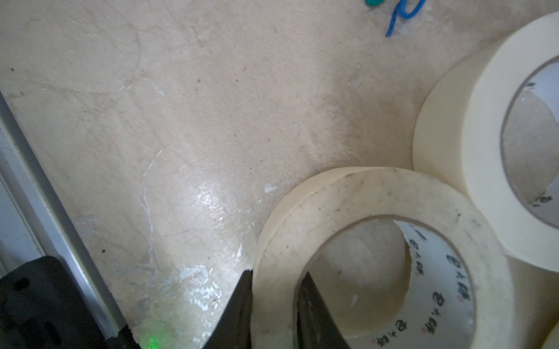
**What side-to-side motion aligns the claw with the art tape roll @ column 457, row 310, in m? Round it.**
0.08 m to the right

